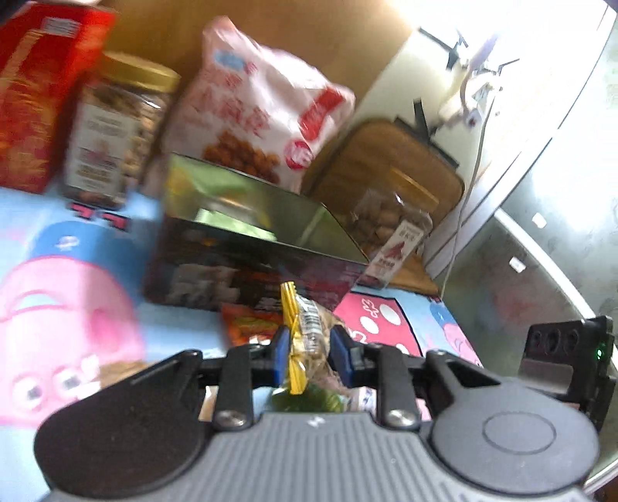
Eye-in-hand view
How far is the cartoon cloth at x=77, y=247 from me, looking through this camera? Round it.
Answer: approx. 19 cm
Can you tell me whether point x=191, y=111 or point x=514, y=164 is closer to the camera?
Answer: point x=191, y=111
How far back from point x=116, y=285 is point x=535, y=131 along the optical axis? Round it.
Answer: approx. 31 cm
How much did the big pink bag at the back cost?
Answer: I can't tell what the bag cost from this photo.
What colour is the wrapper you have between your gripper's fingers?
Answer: It is mostly yellow and white.
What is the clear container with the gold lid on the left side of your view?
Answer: A jar of nuts
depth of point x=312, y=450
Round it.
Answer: approx. 5 cm
